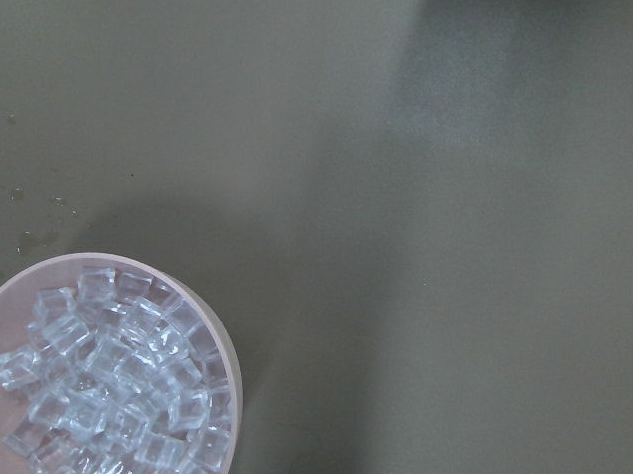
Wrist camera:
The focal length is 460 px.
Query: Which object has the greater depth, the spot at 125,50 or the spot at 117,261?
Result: spot at 125,50
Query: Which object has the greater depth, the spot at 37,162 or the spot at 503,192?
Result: spot at 37,162
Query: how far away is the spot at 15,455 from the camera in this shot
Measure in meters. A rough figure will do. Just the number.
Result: 0.33
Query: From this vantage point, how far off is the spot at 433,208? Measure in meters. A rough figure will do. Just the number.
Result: 0.36
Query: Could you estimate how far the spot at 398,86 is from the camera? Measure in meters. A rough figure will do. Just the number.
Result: 0.37
